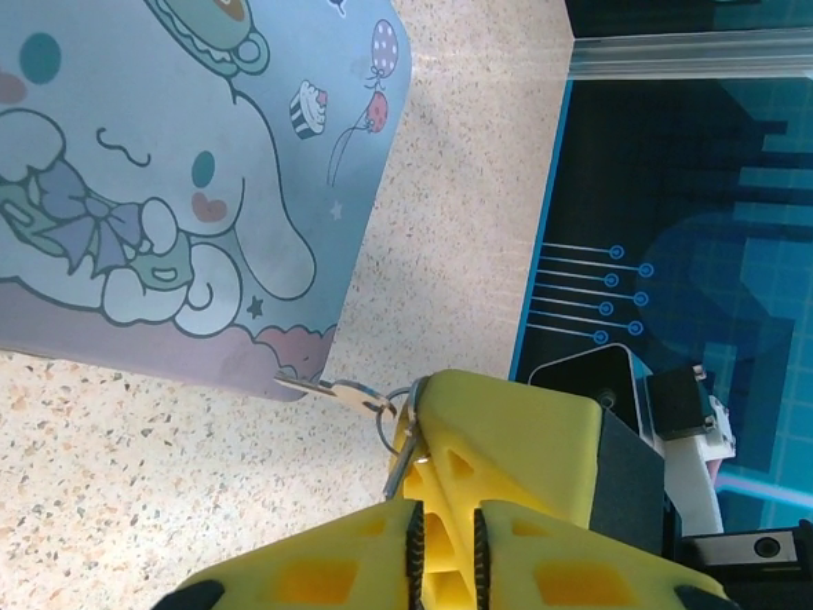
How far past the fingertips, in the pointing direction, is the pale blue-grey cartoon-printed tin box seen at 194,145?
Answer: approximately 5.1 centimeters
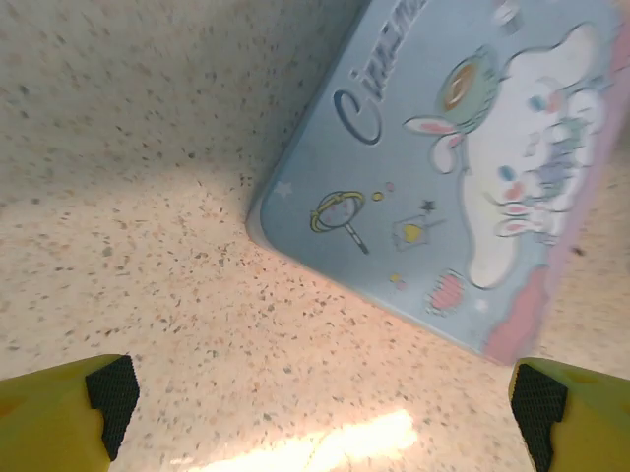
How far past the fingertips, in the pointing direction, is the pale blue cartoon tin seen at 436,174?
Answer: approximately 7.7 centimeters
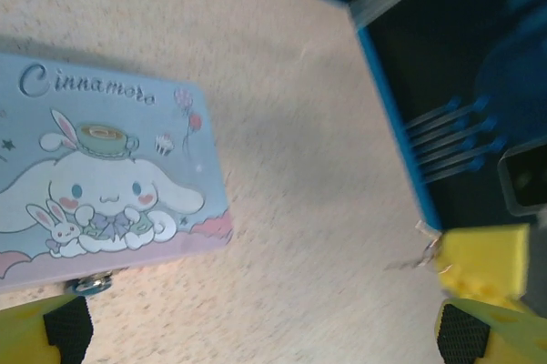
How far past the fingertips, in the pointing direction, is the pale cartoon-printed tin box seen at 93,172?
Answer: approximately 11.8 centimeters
